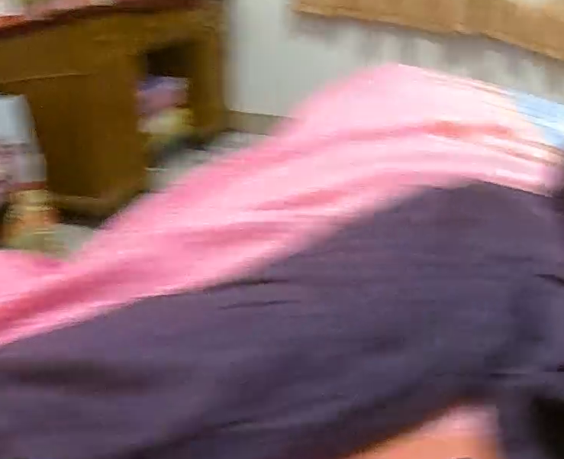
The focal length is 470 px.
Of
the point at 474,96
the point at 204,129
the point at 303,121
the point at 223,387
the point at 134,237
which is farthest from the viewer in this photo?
the point at 204,129

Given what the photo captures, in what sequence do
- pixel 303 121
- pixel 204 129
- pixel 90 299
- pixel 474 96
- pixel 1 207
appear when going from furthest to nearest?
pixel 204 129 → pixel 1 207 → pixel 474 96 → pixel 303 121 → pixel 90 299

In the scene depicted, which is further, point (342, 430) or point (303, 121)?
point (303, 121)

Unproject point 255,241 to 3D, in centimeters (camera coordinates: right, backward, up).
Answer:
(-1.9, -34.4, -0.9)

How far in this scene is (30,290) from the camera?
0.930 ft

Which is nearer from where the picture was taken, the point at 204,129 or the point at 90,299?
the point at 90,299

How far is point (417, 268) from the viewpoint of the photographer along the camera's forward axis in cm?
29.8

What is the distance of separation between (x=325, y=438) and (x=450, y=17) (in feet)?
6.65

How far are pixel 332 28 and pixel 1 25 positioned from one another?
1395 millimetres

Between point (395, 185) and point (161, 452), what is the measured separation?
1.231ft

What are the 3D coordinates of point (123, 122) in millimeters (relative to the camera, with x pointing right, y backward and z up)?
(-523, -1509, 380)

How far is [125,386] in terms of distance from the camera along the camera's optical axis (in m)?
0.18

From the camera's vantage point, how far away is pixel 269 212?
0.39m

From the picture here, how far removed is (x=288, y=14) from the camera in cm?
207.7

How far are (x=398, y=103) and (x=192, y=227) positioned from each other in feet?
1.90

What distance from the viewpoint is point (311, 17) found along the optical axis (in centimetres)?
204.8

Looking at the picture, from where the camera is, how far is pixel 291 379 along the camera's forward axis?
199mm

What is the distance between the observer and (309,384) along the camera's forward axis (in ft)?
0.66

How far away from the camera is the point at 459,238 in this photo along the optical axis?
325mm

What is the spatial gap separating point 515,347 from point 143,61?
6.318ft

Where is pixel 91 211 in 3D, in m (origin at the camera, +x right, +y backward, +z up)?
(-0.642, -1.517, 0.081)

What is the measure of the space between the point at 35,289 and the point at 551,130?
957 millimetres

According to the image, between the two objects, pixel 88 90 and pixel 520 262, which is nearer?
pixel 520 262
